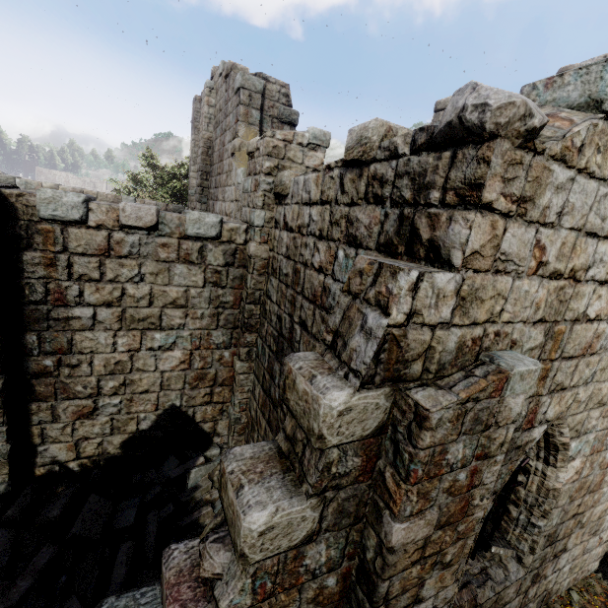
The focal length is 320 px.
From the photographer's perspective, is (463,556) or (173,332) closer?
(463,556)

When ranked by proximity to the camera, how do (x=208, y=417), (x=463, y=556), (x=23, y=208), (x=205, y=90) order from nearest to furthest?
(x=463, y=556) < (x=23, y=208) < (x=208, y=417) < (x=205, y=90)

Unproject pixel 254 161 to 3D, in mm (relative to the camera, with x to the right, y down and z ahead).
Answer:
(-1029, -2995, 6584)

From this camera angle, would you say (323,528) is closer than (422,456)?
No

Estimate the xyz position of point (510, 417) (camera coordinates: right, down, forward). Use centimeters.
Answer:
(188, 103, 286)

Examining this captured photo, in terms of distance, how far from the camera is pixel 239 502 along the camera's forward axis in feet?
7.95

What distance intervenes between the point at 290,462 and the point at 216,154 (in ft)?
42.2

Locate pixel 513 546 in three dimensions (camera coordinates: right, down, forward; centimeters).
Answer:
(367, 424, 552)

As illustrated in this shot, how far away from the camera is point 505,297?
9.25 ft

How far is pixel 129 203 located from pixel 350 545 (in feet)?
19.6

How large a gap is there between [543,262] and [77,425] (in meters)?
8.11

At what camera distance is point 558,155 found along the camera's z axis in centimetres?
254

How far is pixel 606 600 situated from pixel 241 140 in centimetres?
1416

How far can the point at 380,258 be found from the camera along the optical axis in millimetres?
2863

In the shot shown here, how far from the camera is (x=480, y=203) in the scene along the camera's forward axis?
2.32 m

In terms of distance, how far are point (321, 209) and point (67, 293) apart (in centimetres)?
475

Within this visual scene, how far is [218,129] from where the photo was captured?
1252 cm

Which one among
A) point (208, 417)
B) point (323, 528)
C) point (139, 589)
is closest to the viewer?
point (323, 528)

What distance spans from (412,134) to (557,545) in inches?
298

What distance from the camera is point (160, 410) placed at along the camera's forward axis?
7028 mm

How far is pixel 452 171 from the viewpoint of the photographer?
2527 mm

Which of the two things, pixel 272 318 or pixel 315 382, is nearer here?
pixel 315 382

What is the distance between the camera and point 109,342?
6181 millimetres
